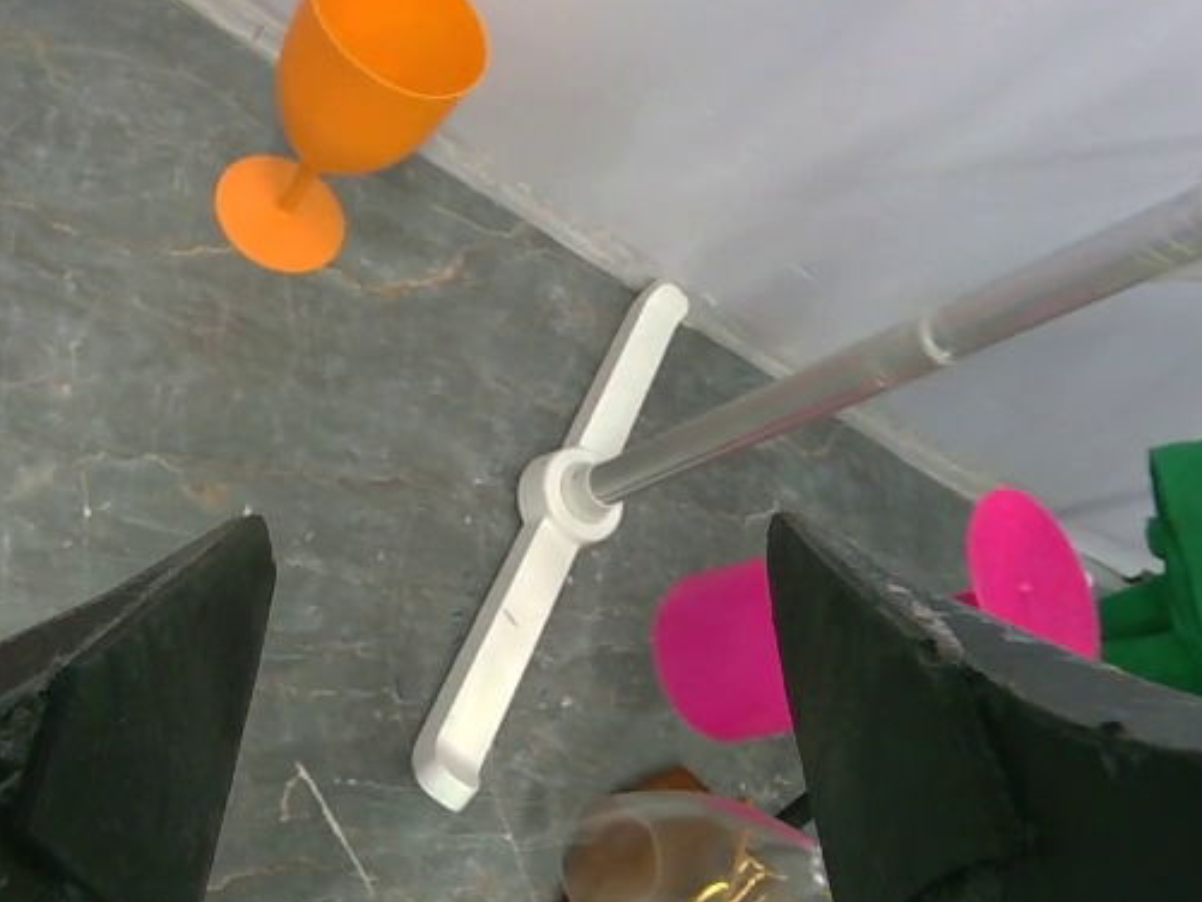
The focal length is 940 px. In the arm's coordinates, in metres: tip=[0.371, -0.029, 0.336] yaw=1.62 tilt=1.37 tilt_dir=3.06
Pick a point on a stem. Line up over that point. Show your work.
Stem: pixel (287, 203)
Spot straight below the gripper: (118, 745)
Offset right in the picture ≈ 0.035 m
Offset up in the picture ≈ 0.287 m
Picture right, in the arm's axes = (cos(yaw), sin(yaw)) = (cos(1.62), sin(1.62)) = (-0.049, 0.999)
Picture up, in the arm's axes = (-sin(yaw), cos(yaw)) = (-0.999, -0.049)
Move = offset right × picture right + offset up × picture up = 0.035 × (-0.049, 0.999) + 0.287 × (-0.999, -0.049) = (-0.288, 0.021) m
Goal = tip + move = (0.371, -0.029) + (-0.288, 0.021) = (0.083, -0.008) m
Distance to move = √((-0.288)² + 0.021²) = 0.289 m
Lined up to begin with (within 0.02 m)? 0.289 ≥ 0.02, so no
